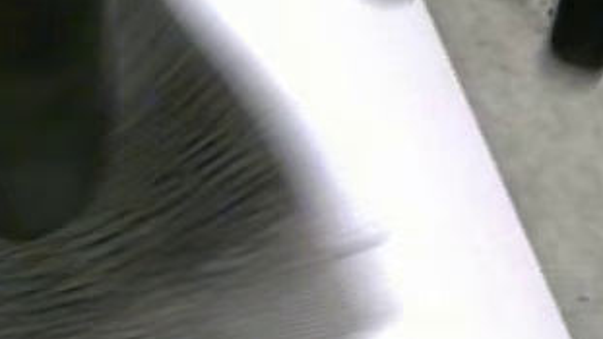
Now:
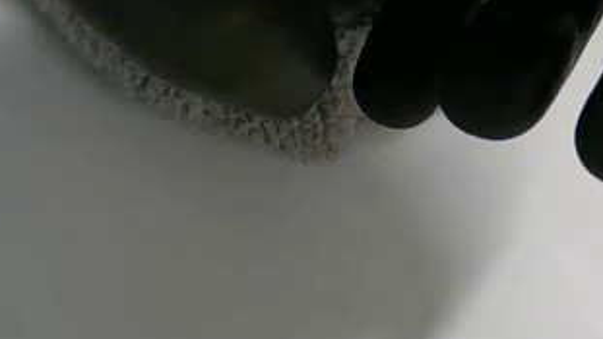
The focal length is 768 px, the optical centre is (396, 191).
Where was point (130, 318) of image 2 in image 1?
out of view
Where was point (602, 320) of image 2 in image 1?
out of view
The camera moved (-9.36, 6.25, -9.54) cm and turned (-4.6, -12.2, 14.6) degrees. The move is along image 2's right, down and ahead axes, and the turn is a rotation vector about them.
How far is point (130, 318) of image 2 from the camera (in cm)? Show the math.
Same point in image 1: out of view, so can't triangulate
Estimated depth ≈ 12.0 cm
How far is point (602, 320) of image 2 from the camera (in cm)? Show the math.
Same point in image 1: out of view, so can't triangulate
Estimated depth ≈ 20.9 cm
